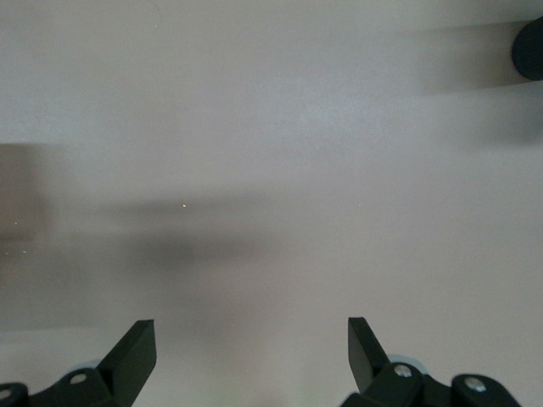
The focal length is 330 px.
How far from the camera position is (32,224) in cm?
59.7

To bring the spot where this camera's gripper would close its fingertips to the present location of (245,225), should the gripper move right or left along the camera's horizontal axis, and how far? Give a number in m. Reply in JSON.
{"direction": "left", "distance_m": 0.039}

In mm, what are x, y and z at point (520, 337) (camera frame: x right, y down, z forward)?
(468, 251, 617)

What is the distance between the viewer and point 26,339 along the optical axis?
0.64 metres

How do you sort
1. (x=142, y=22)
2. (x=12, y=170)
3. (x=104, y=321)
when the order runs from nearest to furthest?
(x=142, y=22) → (x=12, y=170) → (x=104, y=321)

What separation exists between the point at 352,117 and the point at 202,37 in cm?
27.9

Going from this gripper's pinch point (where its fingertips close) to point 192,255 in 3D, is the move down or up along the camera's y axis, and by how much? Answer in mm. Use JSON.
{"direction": "down", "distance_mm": 33}

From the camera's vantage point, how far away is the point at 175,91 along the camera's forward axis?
0.55m

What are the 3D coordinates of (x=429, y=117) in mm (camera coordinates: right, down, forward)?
(262, -147, 547)

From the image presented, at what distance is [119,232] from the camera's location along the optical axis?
23.50 inches

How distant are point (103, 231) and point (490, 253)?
70.6 cm

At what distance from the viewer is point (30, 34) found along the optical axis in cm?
53.7

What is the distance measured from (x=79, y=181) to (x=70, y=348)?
0.34m

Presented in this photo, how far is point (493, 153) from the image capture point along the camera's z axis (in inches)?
21.88

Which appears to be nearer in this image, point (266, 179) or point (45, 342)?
point (266, 179)

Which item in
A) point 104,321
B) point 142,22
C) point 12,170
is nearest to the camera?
point 142,22

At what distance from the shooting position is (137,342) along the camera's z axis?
5.11 inches

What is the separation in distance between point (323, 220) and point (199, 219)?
22.1 cm

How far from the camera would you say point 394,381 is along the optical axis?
10.0cm

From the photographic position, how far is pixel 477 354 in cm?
62.6

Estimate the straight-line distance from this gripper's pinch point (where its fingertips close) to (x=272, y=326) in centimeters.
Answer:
49.2

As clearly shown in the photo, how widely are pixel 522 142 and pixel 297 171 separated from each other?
0.38 meters

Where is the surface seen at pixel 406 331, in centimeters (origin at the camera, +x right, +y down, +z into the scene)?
(25.3, 24.2, 62.1)

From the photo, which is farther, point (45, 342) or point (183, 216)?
point (45, 342)

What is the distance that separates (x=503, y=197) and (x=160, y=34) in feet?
2.12

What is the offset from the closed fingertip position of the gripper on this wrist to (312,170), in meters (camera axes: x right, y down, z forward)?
(0.078, -0.120, 0.404)
